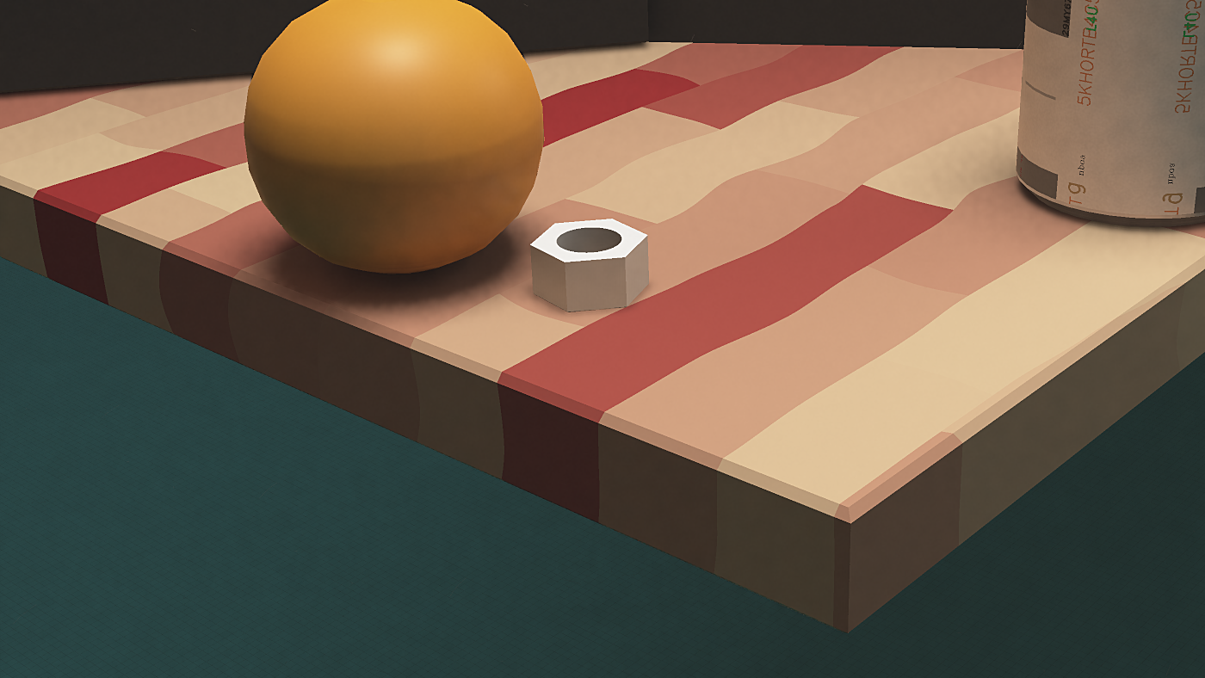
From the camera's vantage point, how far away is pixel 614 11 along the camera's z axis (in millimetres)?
630

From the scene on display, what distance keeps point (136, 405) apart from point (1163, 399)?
1202mm

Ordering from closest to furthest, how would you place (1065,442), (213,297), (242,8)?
(1065,442), (213,297), (242,8)

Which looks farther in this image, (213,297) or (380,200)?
(213,297)

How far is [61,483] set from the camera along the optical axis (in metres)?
1.949

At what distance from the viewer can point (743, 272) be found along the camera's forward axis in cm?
45.4

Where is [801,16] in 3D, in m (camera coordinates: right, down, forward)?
(0.071, -0.115, 0.629)

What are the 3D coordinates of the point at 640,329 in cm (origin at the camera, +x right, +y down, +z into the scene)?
(0.9, -0.2, 42.6)

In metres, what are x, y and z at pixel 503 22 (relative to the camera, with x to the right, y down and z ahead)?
(-0.035, -0.112, 0.626)

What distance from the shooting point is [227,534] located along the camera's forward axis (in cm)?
183.8

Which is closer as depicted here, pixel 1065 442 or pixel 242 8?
pixel 1065 442

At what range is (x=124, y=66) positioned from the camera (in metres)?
0.614

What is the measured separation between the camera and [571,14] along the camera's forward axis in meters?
0.628

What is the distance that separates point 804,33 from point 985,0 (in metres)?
0.064

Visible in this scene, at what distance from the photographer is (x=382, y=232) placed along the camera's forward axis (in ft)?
1.410

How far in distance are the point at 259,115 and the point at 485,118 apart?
0.184 feet

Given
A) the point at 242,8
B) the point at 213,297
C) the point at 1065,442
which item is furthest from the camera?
the point at 242,8

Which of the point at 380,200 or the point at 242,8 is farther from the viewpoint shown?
the point at 242,8

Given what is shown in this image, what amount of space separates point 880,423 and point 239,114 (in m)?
0.291

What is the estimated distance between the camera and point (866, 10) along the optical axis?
624 mm

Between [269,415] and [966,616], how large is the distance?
0.860 metres

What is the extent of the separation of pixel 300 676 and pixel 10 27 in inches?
43.04

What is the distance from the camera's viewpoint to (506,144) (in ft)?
1.421
